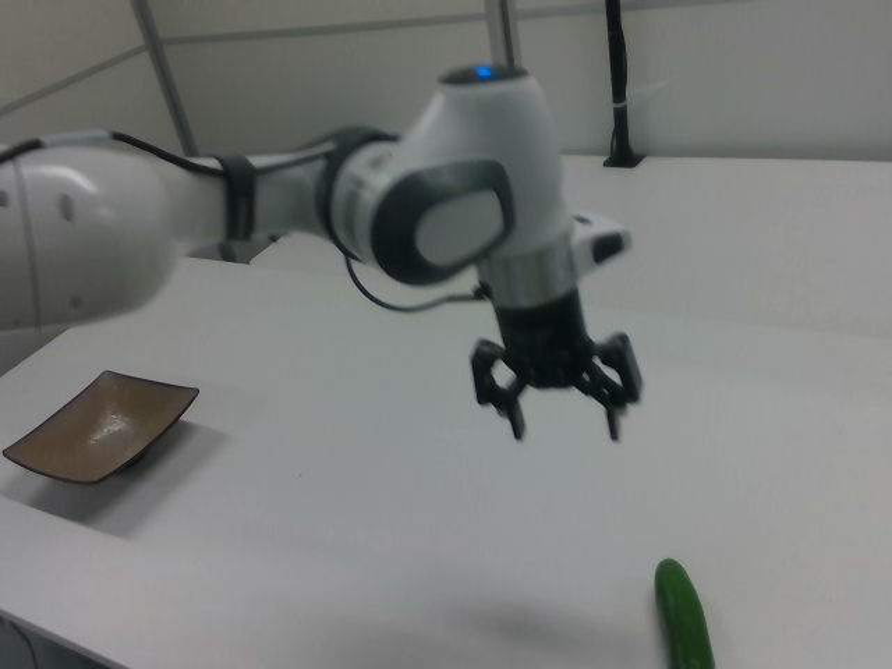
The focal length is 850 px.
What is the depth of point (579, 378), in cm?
73.4
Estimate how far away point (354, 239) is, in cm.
61.4
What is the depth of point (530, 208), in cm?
63.5
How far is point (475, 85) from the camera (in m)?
0.59
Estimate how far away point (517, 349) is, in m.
0.71
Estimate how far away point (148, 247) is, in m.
0.50
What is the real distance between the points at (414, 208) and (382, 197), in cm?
2.4
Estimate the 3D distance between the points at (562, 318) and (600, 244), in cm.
6.7
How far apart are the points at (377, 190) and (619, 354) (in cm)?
26.0
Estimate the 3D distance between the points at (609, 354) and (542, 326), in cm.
6.8
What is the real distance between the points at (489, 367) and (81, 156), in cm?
39.5
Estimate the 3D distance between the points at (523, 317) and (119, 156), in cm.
32.9
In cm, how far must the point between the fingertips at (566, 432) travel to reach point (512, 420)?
5.3
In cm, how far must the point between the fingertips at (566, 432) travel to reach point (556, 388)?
6.2
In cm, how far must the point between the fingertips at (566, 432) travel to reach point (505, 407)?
6.5
